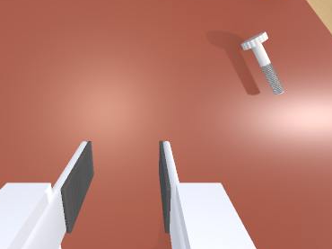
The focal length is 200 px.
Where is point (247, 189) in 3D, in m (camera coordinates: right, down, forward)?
(0.092, 0.073, 0.259)

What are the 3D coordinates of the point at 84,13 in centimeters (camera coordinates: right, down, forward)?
(-7.5, -10.0, 16.3)

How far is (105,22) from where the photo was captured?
6.79 inches

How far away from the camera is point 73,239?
0.532 ft

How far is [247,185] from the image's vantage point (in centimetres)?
26.0

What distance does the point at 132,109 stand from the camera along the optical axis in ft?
0.612

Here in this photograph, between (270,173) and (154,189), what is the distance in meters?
0.164

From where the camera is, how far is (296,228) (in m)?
0.302

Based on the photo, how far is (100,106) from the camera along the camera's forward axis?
0.172 meters

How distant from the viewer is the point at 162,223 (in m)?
0.203

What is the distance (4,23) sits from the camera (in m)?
0.133

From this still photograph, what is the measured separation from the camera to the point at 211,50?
0.774 ft

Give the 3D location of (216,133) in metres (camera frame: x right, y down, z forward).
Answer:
(0.055, 0.008, 0.238)

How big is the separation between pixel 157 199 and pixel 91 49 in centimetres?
15.2
